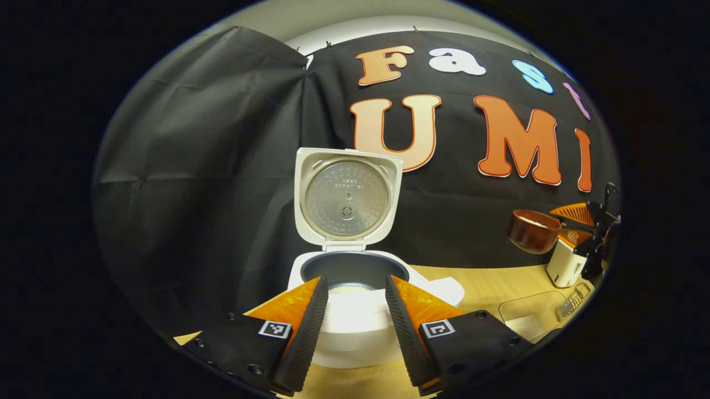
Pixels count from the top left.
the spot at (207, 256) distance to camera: 16 inches
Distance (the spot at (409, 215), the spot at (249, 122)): 28 inches
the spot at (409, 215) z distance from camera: 22 inches
